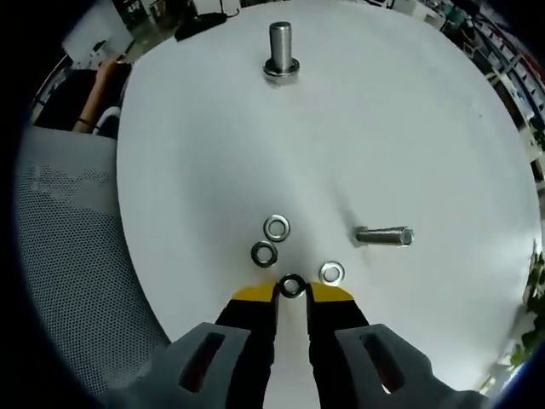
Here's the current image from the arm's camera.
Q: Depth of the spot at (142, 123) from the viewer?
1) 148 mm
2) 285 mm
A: 1)
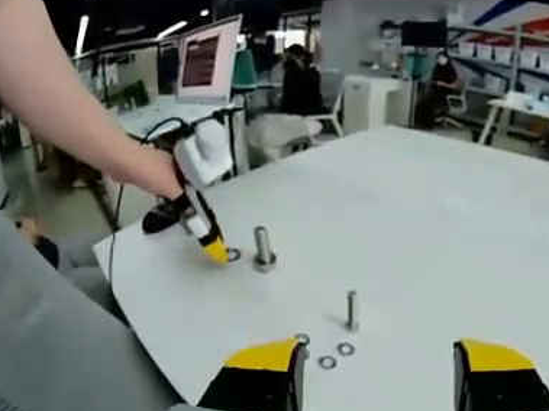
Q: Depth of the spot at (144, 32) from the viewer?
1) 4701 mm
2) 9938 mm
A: 1)
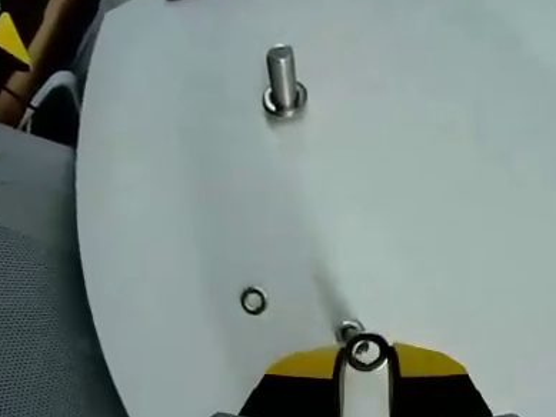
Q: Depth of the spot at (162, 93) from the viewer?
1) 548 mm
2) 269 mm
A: 2)
